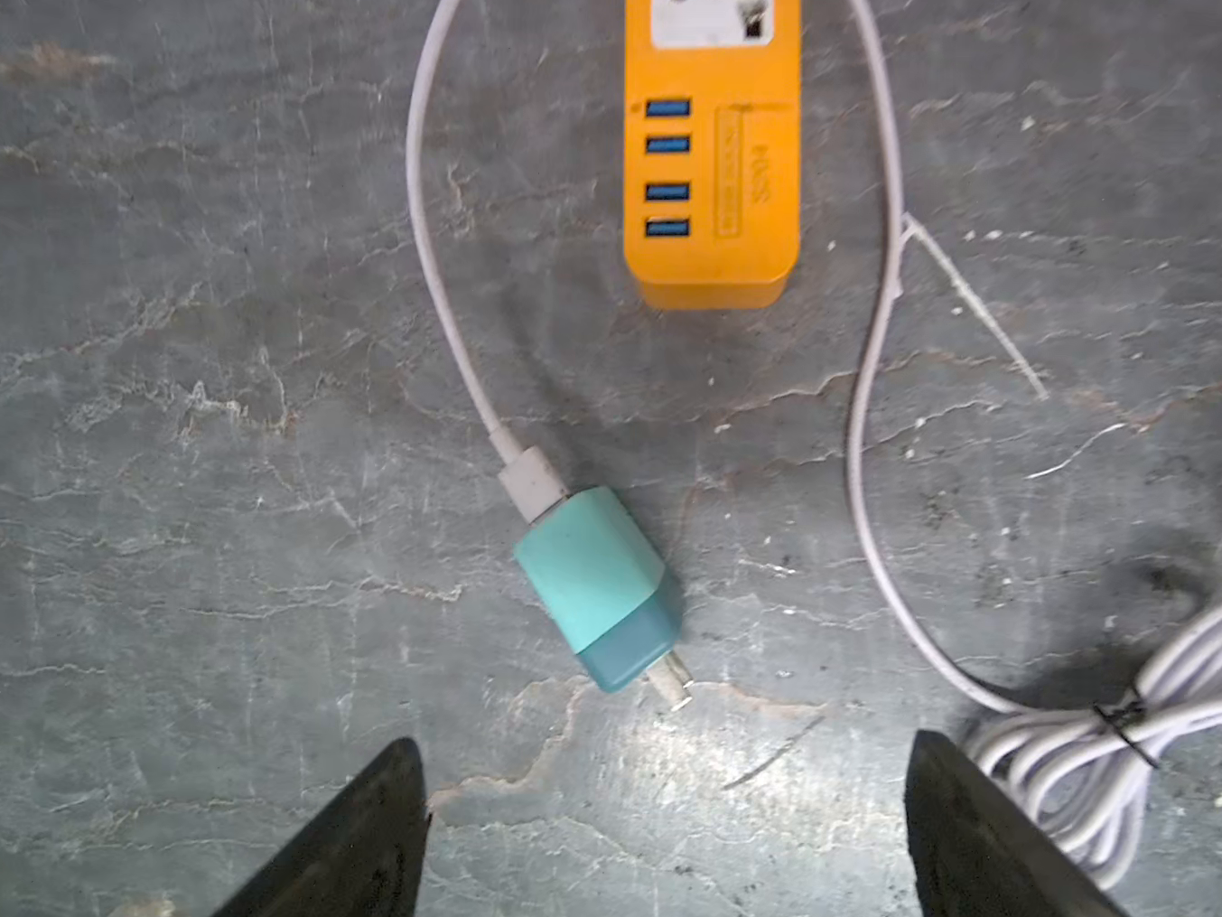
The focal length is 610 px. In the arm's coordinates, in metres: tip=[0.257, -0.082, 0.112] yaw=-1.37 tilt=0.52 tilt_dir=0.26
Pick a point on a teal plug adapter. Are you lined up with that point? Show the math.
Teal plug adapter: pixel (597, 594)
Where the gripper would land: (675, 654)
Gap right in the picture ≈ -0.020 m
Gap up in the picture ≈ 0.015 m
Picture right, in the arm's axes = (cos(yaw), sin(yaw)) = (cos(-1.37), sin(-1.37)) = (0.199, -0.980)
Picture up, in the arm's axes = (-sin(yaw), cos(yaw)) = (0.980, 0.199)
Move = gap right · picture right + gap up · picture up = -0.020 · (0.199, -0.980) + 0.015 · (0.980, 0.199) = (0.011, 0.023) m
Goal = tip + move = (0.257, -0.082) + (0.011, 0.023) = (0.268, -0.059) m
Distance to move = √(0.011² + 0.023²) = 0.025 m
Lined up (within 0.02 m)? 0.025 ≥ 0.02, so no
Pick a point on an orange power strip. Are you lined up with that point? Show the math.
Orange power strip: pixel (712, 107)
Where the gripper would land: (675, 654)
Gap right in the picture ≈ 0.011 m
Gap up in the picture ≈ 0.140 m
Picture right, in the arm's axes = (cos(yaw), sin(yaw)) = (cos(-1.37), sin(-1.37)) = (0.199, -0.980)
Picture up, in the arm's axes = (-sin(yaw), cos(yaw)) = (0.980, 0.199)
Move = gap right · picture right + gap up · picture up = 0.011 · (0.199, -0.980) + 0.140 · (0.980, 0.199) = (0.139, 0.017) m
Goal = tip + move = (0.257, -0.082) + (0.139, 0.017) = (0.396, -0.065) m
Distance to move = √(0.139² + 0.017²) = 0.140 m
Lined up (within 0.02 m)? 0.140 ≥ 0.02, so no
